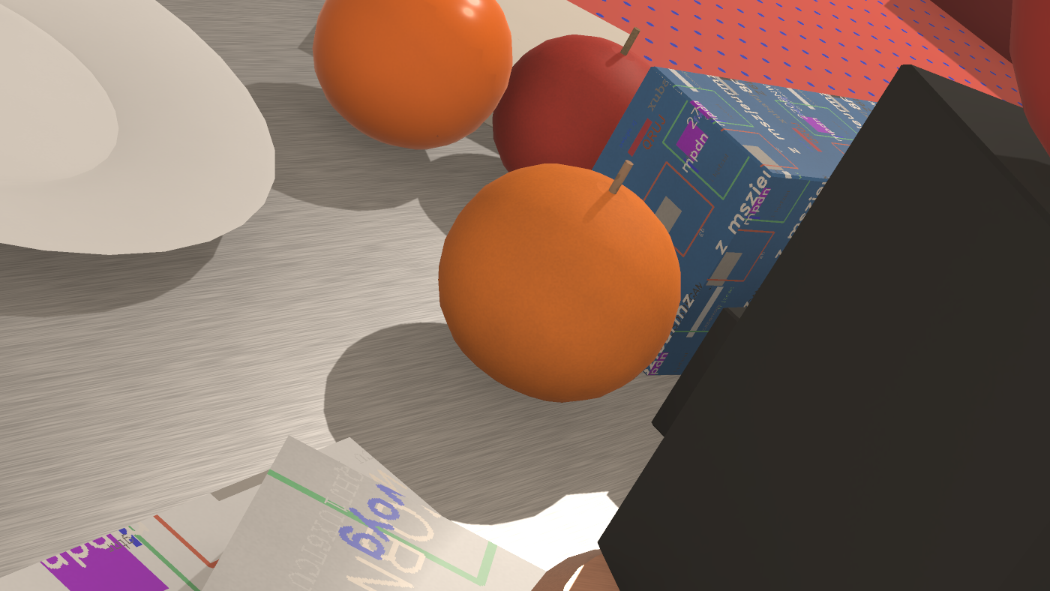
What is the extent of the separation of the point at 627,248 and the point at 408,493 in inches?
5.42

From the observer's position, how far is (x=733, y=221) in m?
0.597

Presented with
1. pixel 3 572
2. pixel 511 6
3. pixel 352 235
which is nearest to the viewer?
pixel 3 572

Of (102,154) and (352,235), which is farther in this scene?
(352,235)

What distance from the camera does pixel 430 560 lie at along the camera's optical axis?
0.353 m

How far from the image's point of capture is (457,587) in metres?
0.350

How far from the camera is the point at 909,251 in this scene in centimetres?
26.5

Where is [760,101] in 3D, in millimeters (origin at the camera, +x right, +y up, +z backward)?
(78, 64, -643)

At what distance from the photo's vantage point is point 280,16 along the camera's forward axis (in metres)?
0.726

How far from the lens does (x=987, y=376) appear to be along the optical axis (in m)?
0.247

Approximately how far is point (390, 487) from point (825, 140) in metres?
0.270

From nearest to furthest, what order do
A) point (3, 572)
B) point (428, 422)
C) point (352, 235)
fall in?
point (3, 572)
point (428, 422)
point (352, 235)

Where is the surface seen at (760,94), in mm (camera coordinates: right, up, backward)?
(79, 67, -651)

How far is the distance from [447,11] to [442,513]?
20.5 cm

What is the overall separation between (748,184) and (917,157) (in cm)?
32.5

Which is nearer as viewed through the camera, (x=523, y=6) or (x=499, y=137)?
(x=499, y=137)

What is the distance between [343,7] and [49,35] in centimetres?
9.7

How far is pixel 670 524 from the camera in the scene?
29.8 centimetres

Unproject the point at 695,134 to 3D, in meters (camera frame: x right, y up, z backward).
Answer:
(0.053, 0.050, -0.607)

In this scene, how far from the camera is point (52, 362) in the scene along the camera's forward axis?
1.540 feet

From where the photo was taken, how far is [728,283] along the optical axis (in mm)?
612

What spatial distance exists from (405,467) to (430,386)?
4.6cm
